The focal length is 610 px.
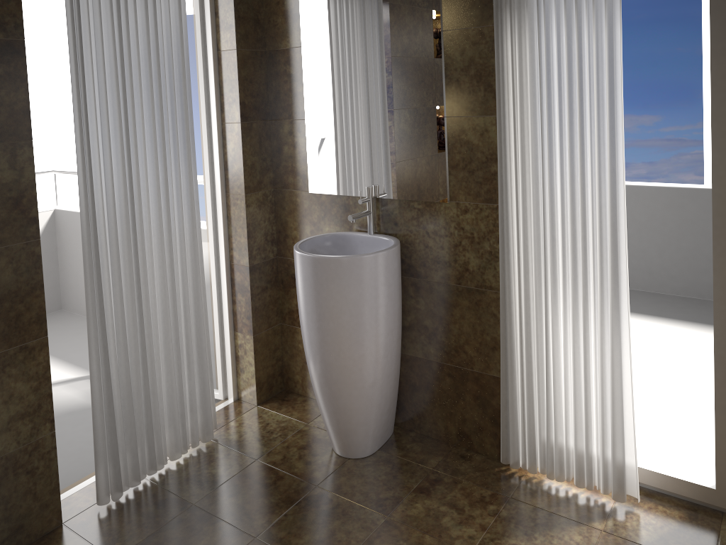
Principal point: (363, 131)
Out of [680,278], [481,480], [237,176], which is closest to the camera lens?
[481,480]

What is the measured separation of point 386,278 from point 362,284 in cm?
11

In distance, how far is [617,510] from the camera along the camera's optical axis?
2208 mm

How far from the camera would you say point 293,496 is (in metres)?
2.37

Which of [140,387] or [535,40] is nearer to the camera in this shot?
[535,40]

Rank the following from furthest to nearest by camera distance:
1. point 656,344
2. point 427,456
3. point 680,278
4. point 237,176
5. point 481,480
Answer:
point 680,278 → point 656,344 → point 237,176 → point 427,456 → point 481,480

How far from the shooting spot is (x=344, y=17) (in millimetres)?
2823

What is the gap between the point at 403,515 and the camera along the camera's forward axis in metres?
2.23

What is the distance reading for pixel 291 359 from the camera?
3.20m

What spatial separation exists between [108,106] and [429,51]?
1315 millimetres

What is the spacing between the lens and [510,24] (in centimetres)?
234

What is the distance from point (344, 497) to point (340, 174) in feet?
4.33

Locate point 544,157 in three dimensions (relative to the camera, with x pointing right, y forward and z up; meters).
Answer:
(0.68, 2.31, -0.10)

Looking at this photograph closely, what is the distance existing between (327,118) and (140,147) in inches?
33.9

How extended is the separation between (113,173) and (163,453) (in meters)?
1.21

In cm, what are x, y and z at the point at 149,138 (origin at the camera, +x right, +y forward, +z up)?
(-88, 254, -3)

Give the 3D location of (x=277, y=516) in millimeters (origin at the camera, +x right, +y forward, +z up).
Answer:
(-315, 2261, -1419)

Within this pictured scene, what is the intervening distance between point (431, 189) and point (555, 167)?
21.6 inches

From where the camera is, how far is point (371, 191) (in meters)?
2.77

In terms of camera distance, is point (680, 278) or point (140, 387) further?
point (680, 278)

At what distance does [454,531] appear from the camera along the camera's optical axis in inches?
84.4

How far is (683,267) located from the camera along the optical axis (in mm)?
4431

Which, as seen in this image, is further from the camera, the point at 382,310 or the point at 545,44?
the point at 382,310
